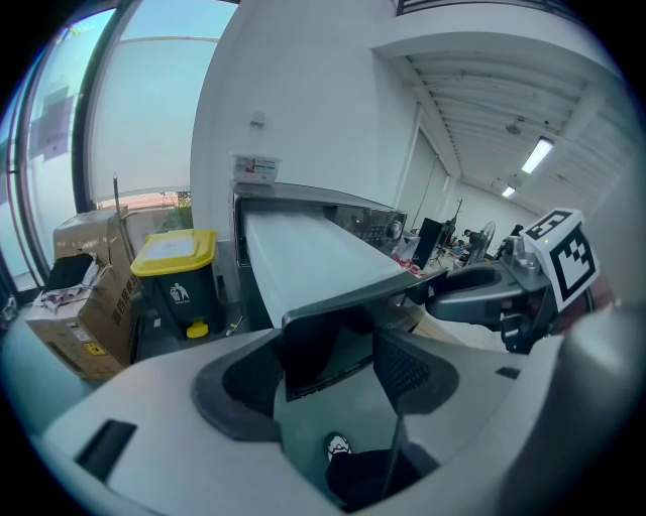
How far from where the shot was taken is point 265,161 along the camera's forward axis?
1.344ft

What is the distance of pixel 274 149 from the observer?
2.809 ft

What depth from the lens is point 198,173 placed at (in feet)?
2.121

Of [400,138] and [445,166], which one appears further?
[445,166]

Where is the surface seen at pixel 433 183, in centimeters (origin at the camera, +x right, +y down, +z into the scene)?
(276.8, -184.1, 316.4)

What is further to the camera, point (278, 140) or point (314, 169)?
point (314, 169)

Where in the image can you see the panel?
[329, 339]

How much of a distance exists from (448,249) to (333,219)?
549.5 centimetres

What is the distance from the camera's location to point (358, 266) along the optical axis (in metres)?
0.137

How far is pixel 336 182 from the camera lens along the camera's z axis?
1.291 meters

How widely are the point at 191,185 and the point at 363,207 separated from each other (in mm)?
939

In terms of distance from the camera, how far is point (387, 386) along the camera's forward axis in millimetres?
69

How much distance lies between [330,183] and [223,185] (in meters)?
0.849

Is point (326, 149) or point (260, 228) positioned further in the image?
point (326, 149)

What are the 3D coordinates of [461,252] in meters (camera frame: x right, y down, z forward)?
(4.355, -0.113, 3.860)

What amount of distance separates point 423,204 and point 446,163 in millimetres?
1510

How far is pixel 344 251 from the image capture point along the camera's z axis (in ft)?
0.503

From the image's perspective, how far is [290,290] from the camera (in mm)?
104
